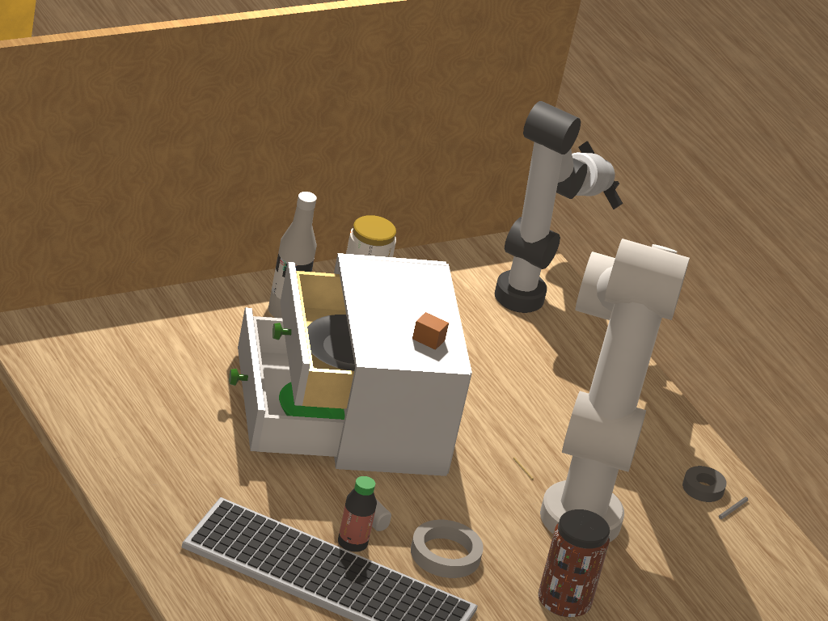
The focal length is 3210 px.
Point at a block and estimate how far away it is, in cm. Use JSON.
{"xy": [430, 331], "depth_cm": 498.8}
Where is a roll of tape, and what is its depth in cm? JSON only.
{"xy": [441, 563], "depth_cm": 486.6}
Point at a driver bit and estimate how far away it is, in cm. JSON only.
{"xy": [733, 508], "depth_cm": 513.2}
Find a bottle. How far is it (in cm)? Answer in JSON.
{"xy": [358, 516], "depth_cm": 484.8}
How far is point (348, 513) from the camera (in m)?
4.854
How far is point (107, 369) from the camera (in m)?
5.147
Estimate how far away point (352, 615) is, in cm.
475.2
